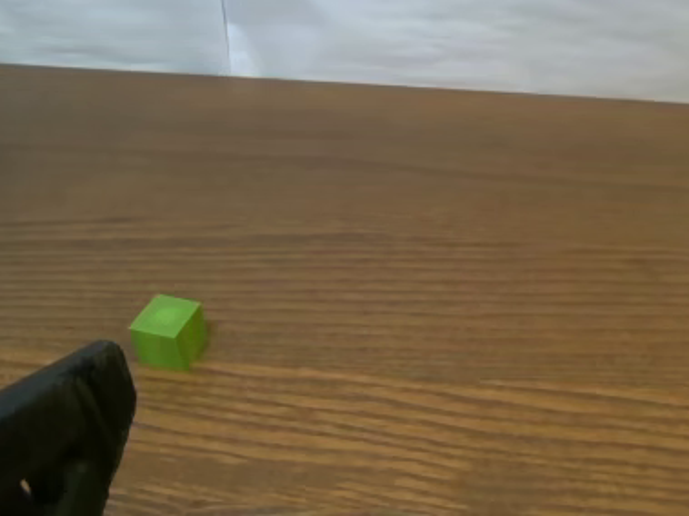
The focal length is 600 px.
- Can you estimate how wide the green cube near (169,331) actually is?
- ~0.039m
